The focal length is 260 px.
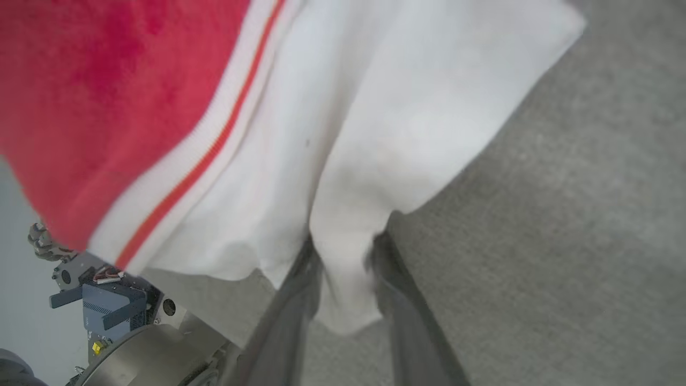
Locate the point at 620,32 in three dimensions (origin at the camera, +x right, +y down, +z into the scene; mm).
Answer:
(63, -36, 57)

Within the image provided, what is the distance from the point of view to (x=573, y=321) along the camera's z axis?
0.240ft

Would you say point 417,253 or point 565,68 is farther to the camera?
point 417,253

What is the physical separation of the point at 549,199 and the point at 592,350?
0.048 metres

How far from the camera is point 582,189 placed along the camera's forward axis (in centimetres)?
6.6

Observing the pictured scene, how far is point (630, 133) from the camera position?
0.061m

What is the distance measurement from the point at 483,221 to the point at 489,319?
0.032 m

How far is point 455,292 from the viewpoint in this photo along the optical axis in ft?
0.273

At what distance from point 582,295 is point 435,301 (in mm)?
39

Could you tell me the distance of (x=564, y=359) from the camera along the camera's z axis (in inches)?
3.00

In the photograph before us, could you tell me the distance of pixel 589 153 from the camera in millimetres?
64

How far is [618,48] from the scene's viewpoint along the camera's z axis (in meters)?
0.058

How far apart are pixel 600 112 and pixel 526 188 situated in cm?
2.4

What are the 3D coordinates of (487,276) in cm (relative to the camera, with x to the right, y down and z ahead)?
(4.3, 2.5, 7.8)

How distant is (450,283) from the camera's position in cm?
8.3

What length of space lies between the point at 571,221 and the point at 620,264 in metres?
0.018

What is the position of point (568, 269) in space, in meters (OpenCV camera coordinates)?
(0.061, 0.021, 0.071)

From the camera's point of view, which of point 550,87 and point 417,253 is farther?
point 417,253

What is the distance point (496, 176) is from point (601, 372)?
0.221 feet

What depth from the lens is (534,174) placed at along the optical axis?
2.67 inches
